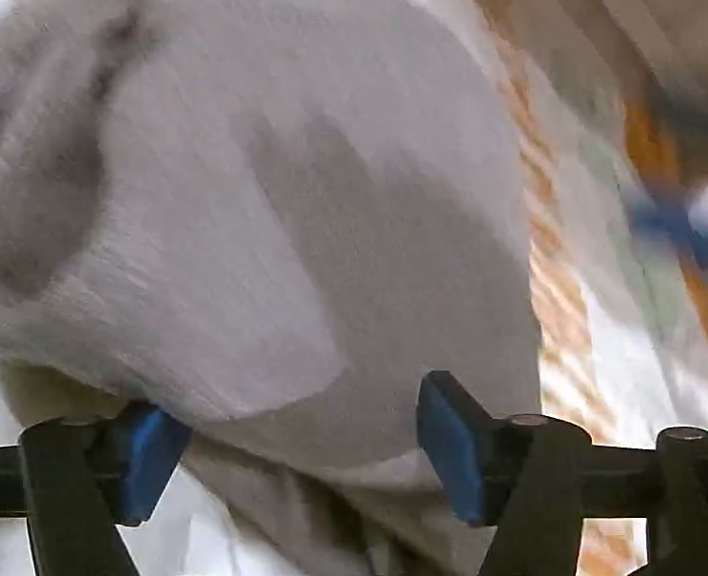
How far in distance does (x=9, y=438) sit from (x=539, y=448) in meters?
0.105

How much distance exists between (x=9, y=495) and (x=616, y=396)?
0.488 metres

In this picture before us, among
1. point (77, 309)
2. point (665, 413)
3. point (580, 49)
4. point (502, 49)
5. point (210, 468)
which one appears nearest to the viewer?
point (77, 309)

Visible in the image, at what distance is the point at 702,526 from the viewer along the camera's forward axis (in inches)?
2.85

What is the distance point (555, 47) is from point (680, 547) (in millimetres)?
1260

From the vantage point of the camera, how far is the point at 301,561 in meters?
0.175

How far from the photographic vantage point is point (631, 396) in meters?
0.526

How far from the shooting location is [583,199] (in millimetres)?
769

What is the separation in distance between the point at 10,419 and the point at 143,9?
0.121 metres

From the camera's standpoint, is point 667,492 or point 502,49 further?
point 502,49

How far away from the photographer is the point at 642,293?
742 mm

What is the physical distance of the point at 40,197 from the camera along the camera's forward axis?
0.457 feet

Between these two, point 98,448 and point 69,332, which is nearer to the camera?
point 98,448

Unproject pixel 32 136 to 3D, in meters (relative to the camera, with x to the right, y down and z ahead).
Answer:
(-0.071, -0.033, 0.144)

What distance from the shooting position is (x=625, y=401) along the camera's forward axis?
515 mm

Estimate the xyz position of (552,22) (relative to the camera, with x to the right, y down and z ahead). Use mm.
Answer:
(378, -489, 1232)

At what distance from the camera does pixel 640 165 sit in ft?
3.914

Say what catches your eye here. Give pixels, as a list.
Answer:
- grey sweater (259,199)
